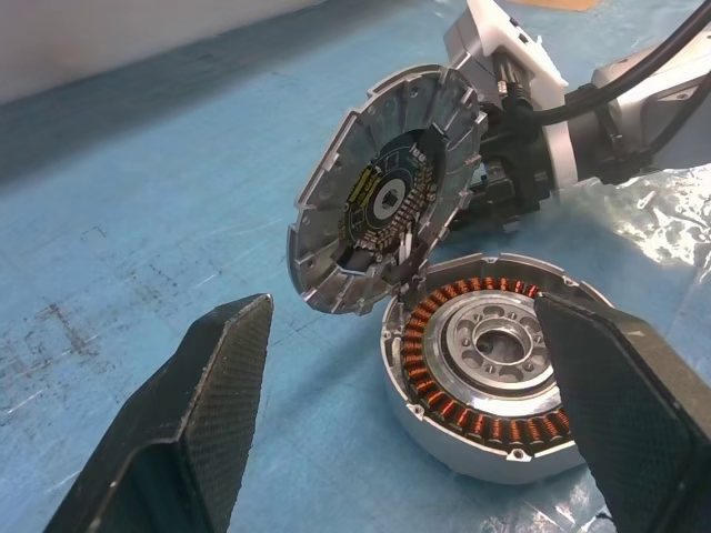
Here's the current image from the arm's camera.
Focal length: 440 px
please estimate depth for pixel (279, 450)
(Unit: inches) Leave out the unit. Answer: 7.1
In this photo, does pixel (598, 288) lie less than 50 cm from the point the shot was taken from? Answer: yep
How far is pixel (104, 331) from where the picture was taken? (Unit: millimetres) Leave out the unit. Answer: 235
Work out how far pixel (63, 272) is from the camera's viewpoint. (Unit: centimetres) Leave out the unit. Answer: 27.2
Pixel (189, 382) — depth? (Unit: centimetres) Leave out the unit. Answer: 6.7
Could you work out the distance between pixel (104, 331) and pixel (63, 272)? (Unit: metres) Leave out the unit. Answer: 0.068
